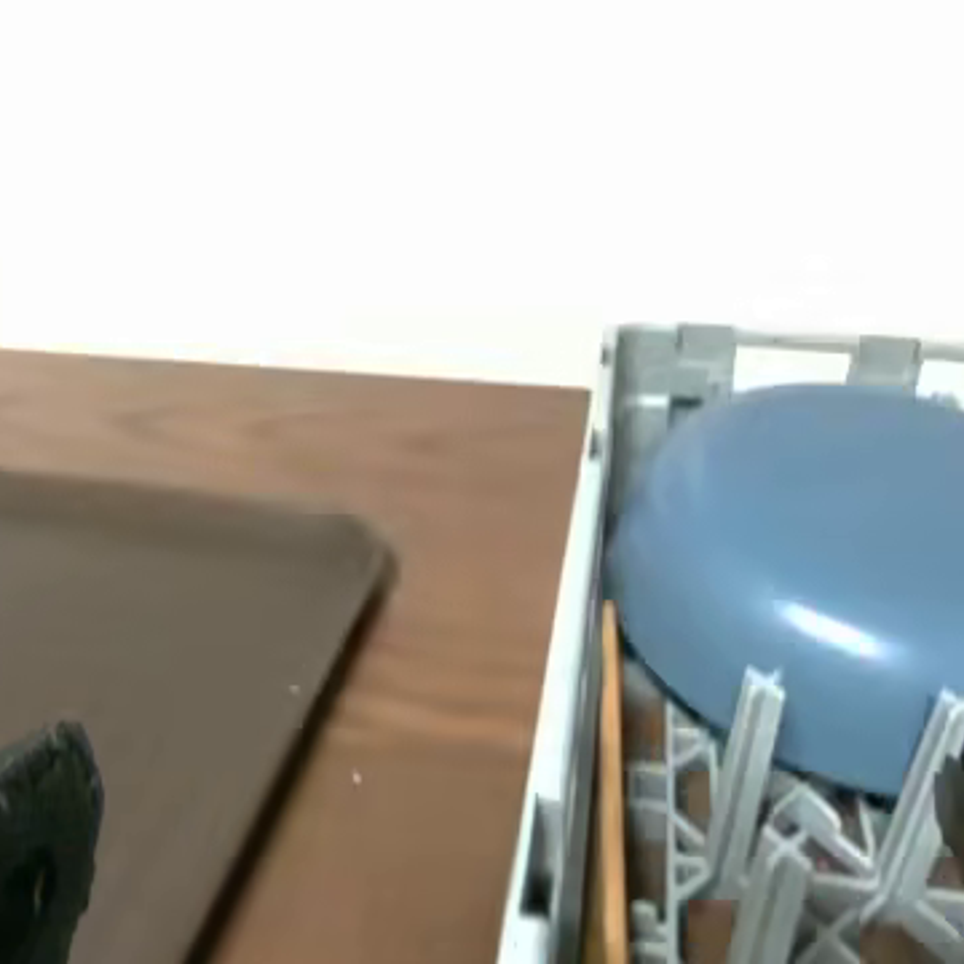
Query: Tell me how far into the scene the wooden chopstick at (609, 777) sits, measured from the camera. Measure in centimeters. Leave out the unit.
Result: 26.5
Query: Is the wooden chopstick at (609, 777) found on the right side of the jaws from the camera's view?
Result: Yes
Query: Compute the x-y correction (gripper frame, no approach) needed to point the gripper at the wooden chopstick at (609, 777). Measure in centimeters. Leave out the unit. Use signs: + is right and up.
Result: [3.0, -12.2]
